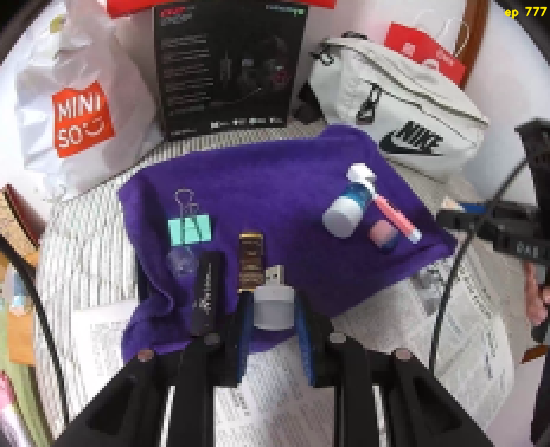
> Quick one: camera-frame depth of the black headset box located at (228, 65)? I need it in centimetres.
24.9 centimeters
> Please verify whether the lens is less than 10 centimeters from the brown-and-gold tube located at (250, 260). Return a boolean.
False
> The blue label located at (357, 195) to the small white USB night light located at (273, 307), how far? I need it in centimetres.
16.9 centimeters
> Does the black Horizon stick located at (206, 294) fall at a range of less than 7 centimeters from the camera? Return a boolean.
False
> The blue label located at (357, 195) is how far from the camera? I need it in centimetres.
22.7 centimeters
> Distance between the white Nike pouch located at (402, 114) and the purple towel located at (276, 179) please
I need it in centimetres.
23.8 centimeters
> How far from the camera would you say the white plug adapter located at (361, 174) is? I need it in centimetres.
27.0 centimeters
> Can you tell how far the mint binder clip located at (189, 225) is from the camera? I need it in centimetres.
20.3 centimeters
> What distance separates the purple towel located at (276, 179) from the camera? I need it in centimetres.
27.8 centimeters
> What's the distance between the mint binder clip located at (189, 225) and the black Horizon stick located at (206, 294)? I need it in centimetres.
7.2 centimeters
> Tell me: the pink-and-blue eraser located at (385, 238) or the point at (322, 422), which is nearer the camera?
The point at (322, 422)
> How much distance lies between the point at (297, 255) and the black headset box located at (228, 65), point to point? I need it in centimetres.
27.6 centimeters
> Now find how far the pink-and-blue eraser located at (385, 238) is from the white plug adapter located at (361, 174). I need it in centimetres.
9.6 centimeters
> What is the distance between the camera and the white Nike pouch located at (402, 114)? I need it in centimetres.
28.2 centimeters
